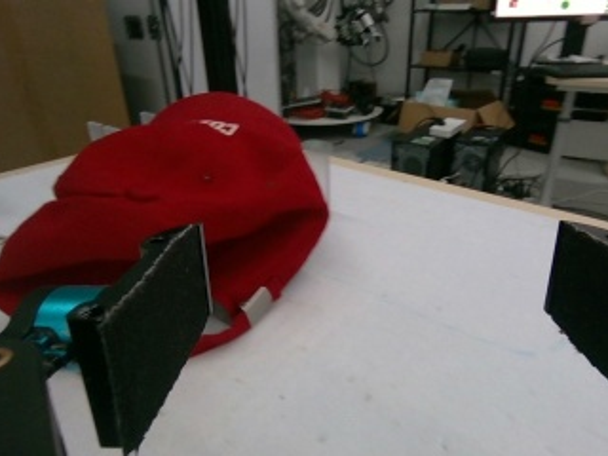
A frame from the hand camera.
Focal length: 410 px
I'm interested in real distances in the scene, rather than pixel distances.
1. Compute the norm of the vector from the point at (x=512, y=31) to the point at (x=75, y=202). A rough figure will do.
3134 mm
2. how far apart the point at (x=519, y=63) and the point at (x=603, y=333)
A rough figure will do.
3309 mm
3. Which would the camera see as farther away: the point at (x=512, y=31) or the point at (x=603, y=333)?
The point at (x=512, y=31)
